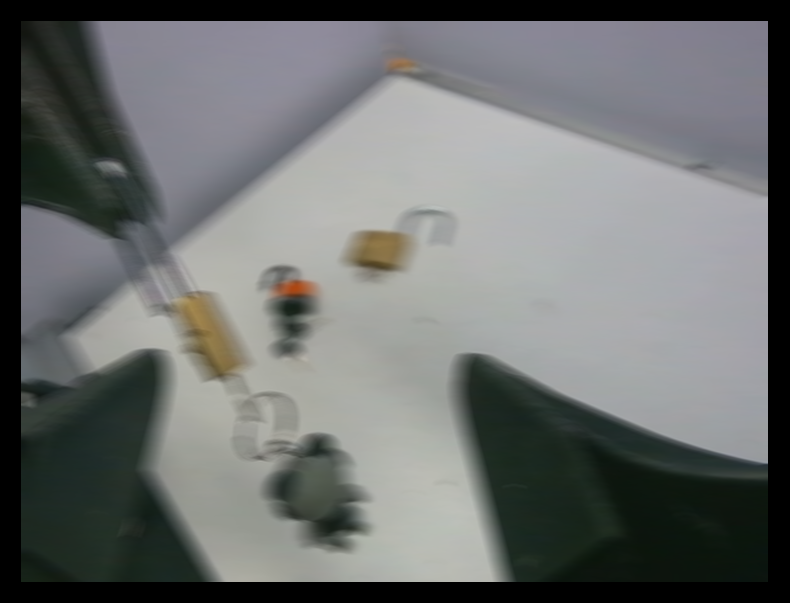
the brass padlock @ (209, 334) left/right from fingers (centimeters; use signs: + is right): -2.9
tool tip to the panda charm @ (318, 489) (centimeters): 5.6
